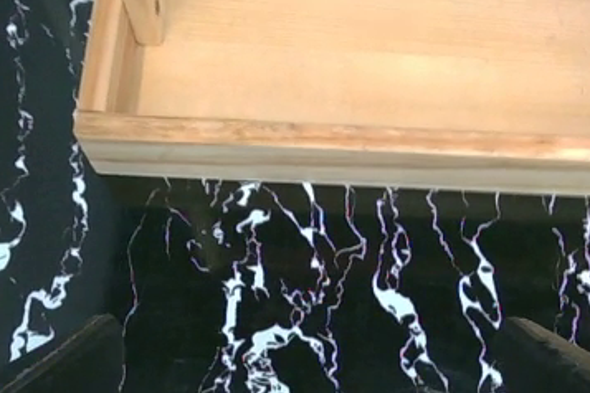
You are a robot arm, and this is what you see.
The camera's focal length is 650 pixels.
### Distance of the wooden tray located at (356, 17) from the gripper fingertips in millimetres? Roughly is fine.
Roughly 363 mm.

